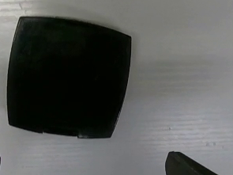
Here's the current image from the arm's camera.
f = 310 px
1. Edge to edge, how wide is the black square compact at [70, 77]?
67 millimeters
